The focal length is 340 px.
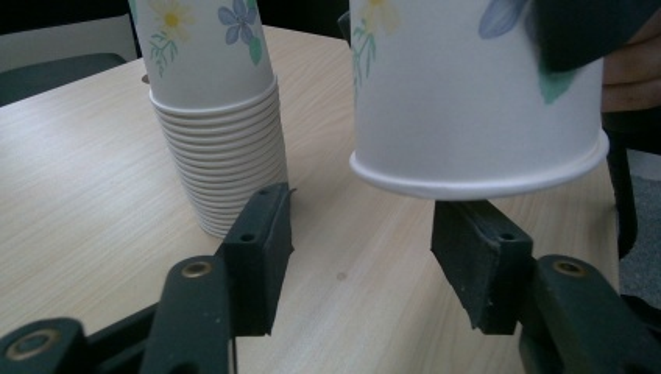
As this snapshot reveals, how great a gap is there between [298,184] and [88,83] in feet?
1.168

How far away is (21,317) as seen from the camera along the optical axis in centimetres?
19.6

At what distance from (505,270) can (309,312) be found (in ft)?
0.478

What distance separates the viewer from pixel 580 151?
91 mm

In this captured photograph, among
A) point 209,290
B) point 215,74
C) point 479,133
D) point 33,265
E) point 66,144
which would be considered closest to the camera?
point 209,290

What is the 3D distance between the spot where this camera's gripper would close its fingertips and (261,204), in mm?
36

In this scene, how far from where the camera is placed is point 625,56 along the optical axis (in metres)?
0.151

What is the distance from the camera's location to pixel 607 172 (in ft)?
0.965

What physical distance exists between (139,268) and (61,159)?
0.571ft

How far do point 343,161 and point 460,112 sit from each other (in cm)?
22.1

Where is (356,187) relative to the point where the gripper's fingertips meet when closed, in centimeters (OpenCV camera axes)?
(1.1, -0.7, 16.6)

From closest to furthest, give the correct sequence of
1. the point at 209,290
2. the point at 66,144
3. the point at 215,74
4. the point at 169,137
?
the point at 209,290
the point at 215,74
the point at 169,137
the point at 66,144

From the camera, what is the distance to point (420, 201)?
10.52 inches

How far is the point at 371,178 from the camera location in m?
0.106

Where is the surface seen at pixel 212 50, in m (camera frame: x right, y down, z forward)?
(-0.056, -0.065, 0.161)

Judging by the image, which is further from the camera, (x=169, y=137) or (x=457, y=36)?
(x=169, y=137)

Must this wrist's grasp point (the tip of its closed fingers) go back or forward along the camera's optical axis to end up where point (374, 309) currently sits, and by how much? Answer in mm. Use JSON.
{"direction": "forward", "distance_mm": 85}

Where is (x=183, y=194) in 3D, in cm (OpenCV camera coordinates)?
(-12.1, 0.5, 27.6)

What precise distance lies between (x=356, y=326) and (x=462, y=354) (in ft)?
0.190

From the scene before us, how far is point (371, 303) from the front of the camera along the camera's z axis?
0.664ft

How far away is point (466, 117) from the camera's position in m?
0.086

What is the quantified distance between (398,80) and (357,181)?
19.7 cm

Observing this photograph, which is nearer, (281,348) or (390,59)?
(390,59)

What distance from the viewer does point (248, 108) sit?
184 millimetres

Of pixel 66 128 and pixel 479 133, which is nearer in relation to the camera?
pixel 479 133

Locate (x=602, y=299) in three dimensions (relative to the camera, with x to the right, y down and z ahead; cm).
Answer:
(4.9, 2.0, 6.0)

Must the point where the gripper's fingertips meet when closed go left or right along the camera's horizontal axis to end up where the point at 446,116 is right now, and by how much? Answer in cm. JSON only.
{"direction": "right", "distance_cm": 2.0}
